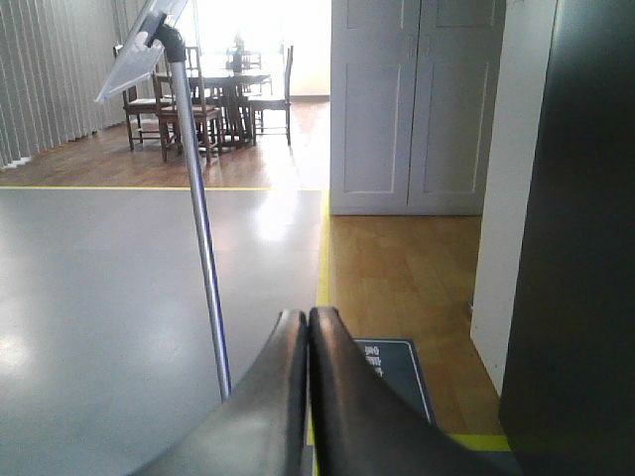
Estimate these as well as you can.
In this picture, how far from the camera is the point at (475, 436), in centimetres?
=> about 131.4cm
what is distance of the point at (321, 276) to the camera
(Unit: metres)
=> about 2.190m
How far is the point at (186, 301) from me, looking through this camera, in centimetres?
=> about 200.3cm
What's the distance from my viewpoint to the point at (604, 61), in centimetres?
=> about 83.2cm
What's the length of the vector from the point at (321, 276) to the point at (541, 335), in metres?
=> about 1.191m
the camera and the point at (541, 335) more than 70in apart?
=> no
